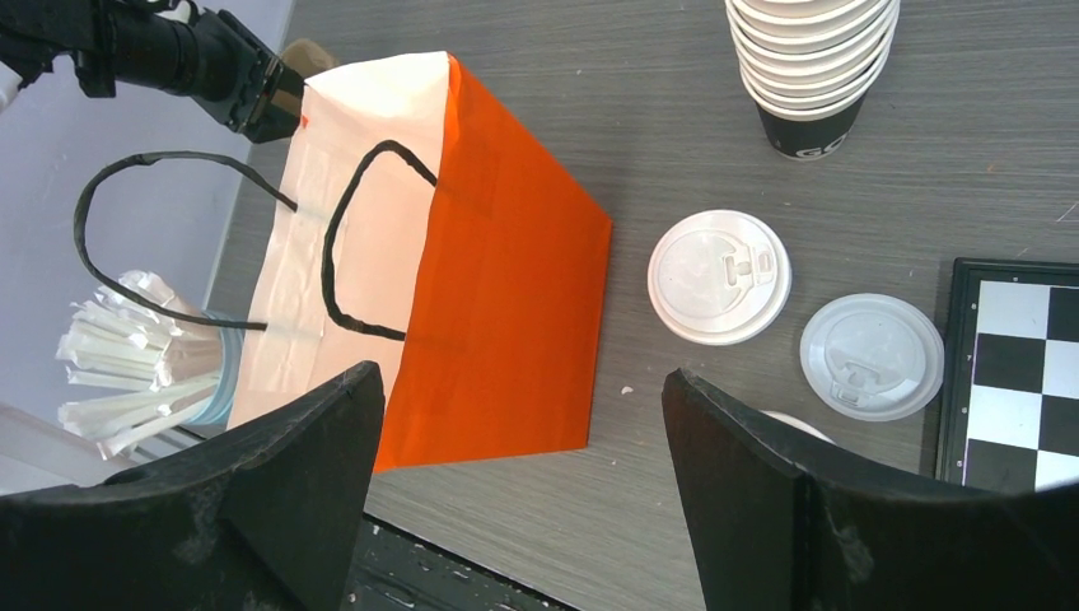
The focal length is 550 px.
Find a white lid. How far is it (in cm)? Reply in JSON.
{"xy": [870, 340], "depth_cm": 40.3}
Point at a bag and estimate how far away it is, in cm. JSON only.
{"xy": [462, 232], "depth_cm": 29.0}
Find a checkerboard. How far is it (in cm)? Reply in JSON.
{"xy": [1009, 448], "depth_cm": 35.1}
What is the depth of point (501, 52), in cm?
60.5
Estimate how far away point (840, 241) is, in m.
0.43
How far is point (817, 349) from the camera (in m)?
0.42
